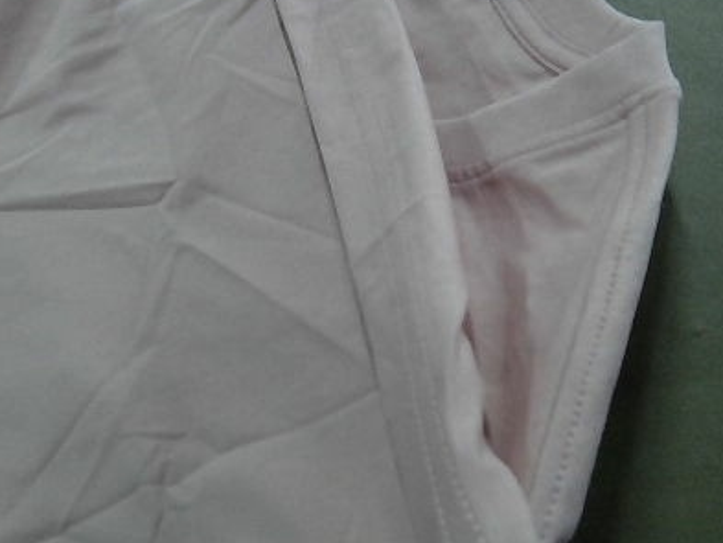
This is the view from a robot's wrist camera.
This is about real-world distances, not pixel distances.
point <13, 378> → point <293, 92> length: 126 mm
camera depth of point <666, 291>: 219 mm
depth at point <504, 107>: 244 mm
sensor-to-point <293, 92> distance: 275 mm
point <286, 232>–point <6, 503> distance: 114 mm
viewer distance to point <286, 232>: 260 mm
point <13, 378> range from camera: 276 mm
